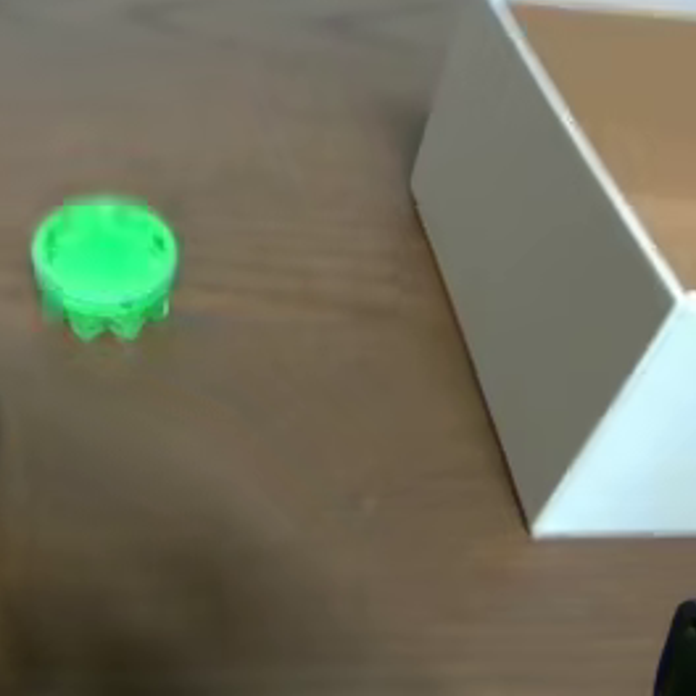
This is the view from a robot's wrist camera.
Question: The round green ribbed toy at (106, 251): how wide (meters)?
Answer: 0.049 meters wide.

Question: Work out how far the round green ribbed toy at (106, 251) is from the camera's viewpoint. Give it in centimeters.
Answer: Depth: 30.8 centimeters.

